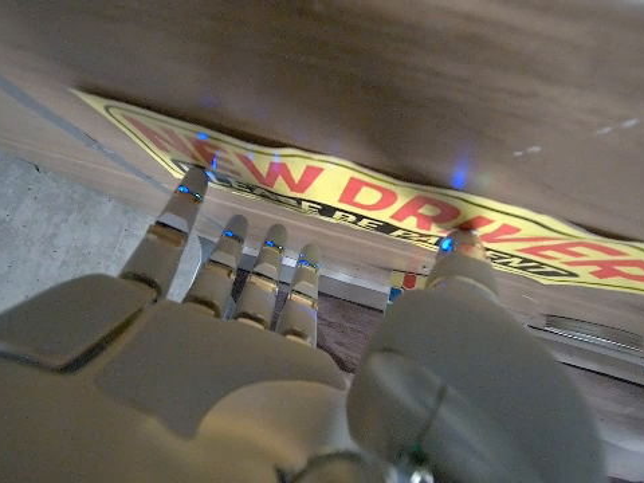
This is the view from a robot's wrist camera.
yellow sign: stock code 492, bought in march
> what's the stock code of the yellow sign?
492
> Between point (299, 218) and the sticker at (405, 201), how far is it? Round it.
~0.10 m.
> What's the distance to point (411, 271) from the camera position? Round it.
~0.34 m.
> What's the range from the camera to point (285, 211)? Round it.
~0.21 m.
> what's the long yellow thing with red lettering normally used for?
warning others about a new driver
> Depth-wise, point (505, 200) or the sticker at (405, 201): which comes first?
Point (505, 200).
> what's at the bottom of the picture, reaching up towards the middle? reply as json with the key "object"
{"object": "robot hand"}
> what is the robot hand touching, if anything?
the yellow sign
